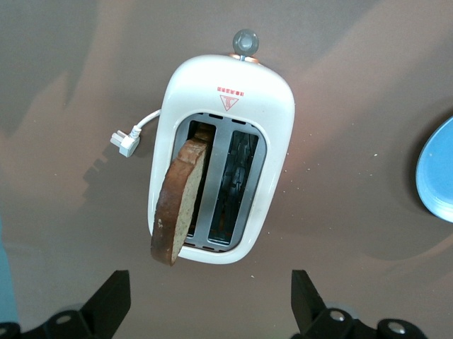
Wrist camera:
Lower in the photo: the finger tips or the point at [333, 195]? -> The finger tips are lower in the photo.
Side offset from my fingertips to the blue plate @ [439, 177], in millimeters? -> That's 339 millimeters to the right.
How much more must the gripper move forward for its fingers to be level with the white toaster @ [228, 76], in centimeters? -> The white toaster @ [228, 76] is 8.7 centimeters ahead.
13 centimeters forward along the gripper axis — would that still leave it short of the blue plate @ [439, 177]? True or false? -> True
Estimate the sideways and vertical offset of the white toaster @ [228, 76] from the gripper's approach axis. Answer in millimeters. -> You'd move 10 millimeters to the right and 139 millimeters up.
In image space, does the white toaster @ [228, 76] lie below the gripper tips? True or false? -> False.
